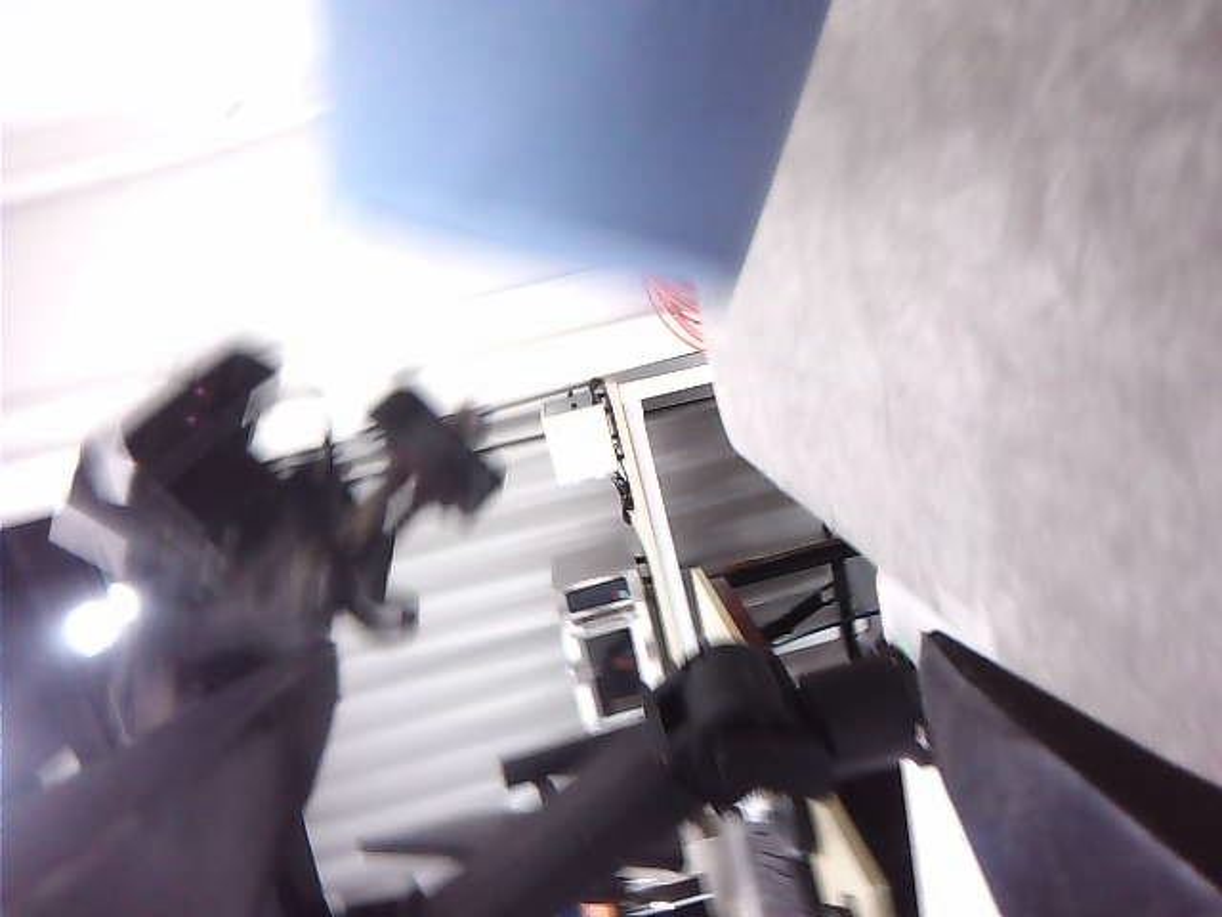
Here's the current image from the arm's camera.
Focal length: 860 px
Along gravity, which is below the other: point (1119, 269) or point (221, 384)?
Point (1119, 269).

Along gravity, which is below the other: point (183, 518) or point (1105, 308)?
Point (1105, 308).

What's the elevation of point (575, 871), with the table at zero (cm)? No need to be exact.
21 cm.

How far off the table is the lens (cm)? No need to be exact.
15 cm.

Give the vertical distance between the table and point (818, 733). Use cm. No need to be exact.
6 cm.

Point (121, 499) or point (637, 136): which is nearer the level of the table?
Point (637, 136).

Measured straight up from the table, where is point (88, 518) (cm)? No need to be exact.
34 cm.

